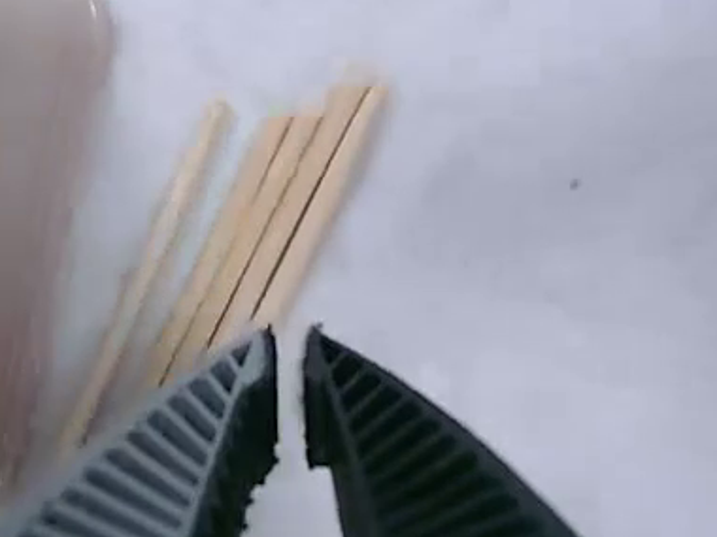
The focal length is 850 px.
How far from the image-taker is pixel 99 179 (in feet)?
0.694

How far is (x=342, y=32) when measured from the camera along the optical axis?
0.195 meters

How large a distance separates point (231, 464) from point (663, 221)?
124 millimetres

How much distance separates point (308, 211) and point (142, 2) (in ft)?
0.213

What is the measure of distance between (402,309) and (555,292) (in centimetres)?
3.6

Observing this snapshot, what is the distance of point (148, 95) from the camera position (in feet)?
0.674

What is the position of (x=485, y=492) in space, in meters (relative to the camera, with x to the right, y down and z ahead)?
(0.014, 0.025, 0.098)

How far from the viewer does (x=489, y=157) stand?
0.195 meters

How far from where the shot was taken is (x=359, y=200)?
0.202 m

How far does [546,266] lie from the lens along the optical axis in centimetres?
19.8

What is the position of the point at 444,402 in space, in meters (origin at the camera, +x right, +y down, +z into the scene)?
(0.021, 0.032, 0.208)

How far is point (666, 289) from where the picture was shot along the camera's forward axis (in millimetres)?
194

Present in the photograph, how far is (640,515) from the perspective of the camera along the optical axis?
0.204 metres

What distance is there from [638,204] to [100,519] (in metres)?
0.140

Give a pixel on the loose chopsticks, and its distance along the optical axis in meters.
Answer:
[261,227], 0.207 meters
